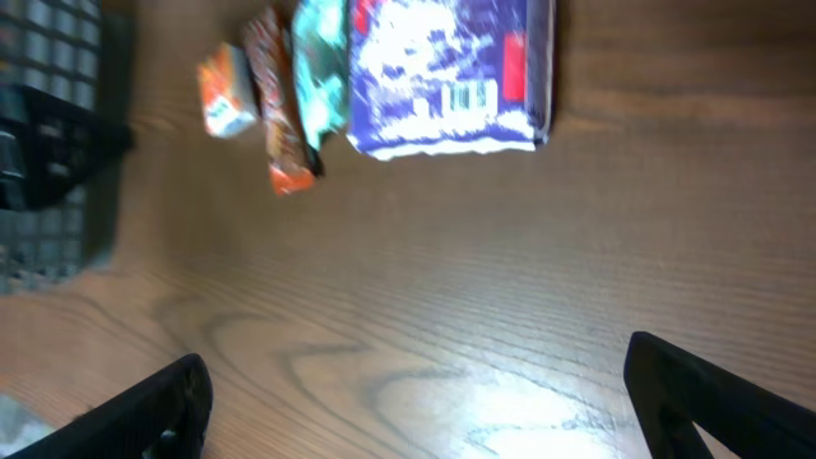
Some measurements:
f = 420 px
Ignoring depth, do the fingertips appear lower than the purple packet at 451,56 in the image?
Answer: yes
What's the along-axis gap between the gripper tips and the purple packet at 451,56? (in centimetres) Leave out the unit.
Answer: 19.0
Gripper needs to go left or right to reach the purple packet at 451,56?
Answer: right
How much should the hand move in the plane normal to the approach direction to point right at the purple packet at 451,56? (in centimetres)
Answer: right: 2.7; up: 6.2
